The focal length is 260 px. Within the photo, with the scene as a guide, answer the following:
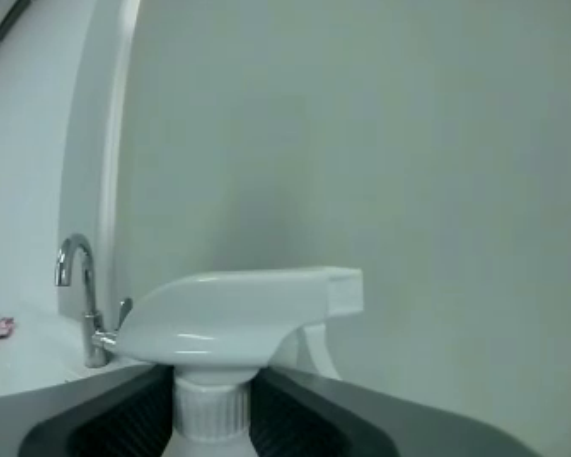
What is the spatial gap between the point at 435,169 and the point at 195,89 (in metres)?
0.640

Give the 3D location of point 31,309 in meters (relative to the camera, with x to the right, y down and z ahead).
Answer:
(-0.786, 0.270, 0.541)

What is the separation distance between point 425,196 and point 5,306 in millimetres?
1420

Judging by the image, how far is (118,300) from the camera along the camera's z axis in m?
0.683

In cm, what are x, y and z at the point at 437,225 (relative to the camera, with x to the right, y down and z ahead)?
(31.1, -0.5, 51.9)

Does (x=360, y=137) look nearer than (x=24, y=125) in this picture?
Yes

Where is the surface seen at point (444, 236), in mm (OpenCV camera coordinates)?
(325, 15, 515)

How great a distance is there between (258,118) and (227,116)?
3.41 inches

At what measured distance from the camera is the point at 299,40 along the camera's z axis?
595 mm

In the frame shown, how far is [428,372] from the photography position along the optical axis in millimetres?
502

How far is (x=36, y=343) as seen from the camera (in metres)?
0.403

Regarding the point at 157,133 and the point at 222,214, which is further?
the point at 157,133

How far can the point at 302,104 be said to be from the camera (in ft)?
1.926

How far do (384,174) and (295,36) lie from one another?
0.422m

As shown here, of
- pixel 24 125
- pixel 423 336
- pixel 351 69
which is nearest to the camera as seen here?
pixel 423 336

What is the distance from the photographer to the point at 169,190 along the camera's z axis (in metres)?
0.655

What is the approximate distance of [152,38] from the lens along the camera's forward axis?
70.7 centimetres

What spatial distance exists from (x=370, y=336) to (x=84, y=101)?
1.003 metres

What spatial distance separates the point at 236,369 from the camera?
91mm

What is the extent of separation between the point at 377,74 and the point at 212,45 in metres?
0.472

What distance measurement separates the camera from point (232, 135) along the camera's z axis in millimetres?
622

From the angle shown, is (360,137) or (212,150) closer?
(360,137)

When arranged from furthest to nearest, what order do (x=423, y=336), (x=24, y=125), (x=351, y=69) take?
(x=24, y=125), (x=351, y=69), (x=423, y=336)
